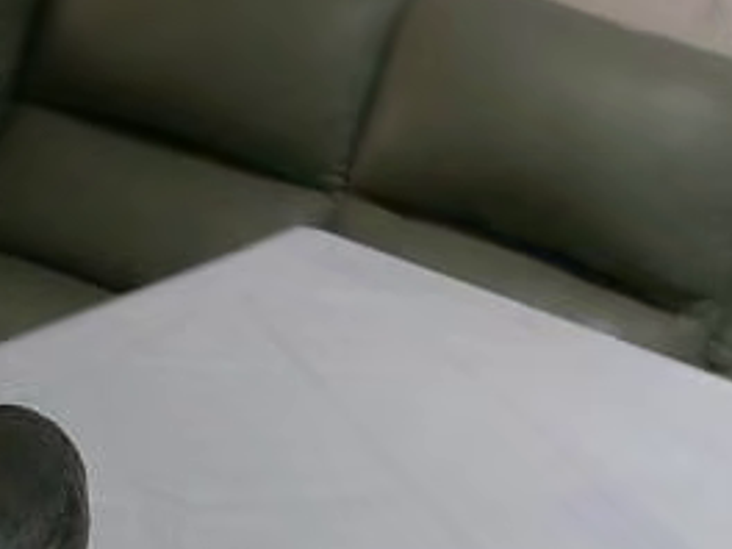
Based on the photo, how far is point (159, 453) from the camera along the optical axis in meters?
0.383

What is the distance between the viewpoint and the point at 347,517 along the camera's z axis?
0.383 m

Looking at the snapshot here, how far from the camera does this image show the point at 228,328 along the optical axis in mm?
540

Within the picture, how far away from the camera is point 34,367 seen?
42.1 centimetres

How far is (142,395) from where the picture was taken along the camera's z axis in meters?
0.428

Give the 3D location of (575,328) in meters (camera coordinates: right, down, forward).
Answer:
(0.142, 0.037, 0.764)

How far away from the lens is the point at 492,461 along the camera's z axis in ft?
1.576

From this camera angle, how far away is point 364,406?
49.6 centimetres

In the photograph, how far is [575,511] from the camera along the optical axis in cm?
45.2

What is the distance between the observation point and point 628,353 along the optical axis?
746 mm
